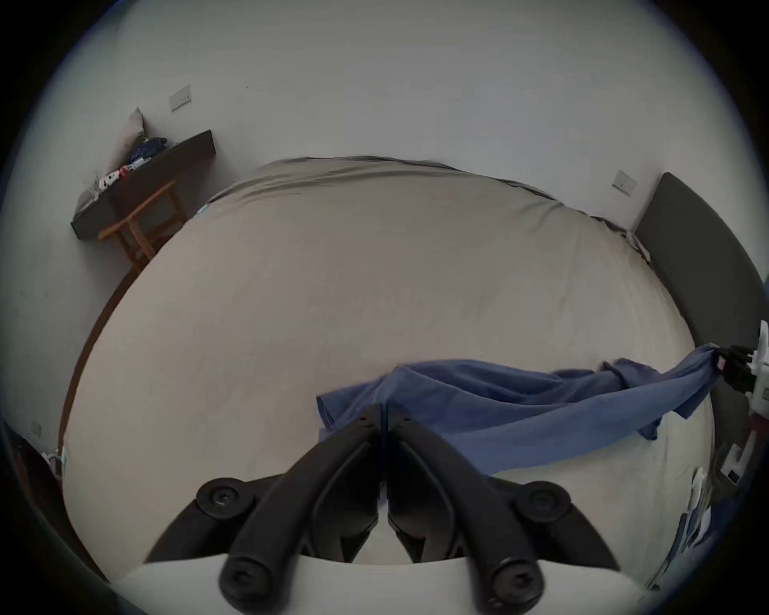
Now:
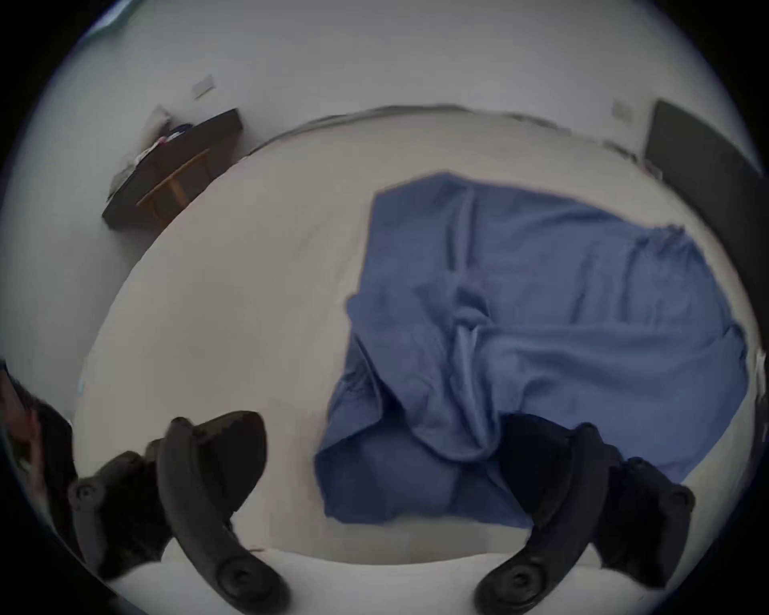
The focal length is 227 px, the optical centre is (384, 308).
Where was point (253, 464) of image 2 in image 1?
on the gripper
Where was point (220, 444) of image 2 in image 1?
on the gripper
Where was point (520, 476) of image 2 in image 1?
on the gripper
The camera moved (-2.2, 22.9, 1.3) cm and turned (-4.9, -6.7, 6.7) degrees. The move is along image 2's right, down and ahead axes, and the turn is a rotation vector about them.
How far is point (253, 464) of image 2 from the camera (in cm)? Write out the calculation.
Same point in image 1: it moves with the camera, so can't triangulate
Depth by eye ≈ 6.5 cm
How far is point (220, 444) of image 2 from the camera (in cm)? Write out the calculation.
Same point in image 1: it moves with the camera, so can't triangulate
Depth by eye ≈ 5.2 cm
